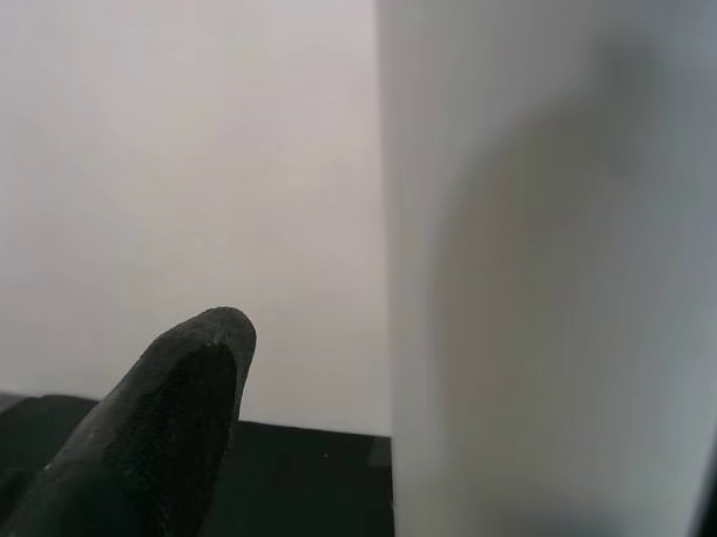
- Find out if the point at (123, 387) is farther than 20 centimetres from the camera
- nope
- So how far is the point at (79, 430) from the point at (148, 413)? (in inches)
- approximately 0.5 inches
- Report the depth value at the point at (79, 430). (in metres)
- approximately 0.071 metres
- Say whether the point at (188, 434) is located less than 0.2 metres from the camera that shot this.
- yep
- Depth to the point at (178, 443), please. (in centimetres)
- approximately 6.7 centimetres
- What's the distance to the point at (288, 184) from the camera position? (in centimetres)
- approximately 40.9 centimetres
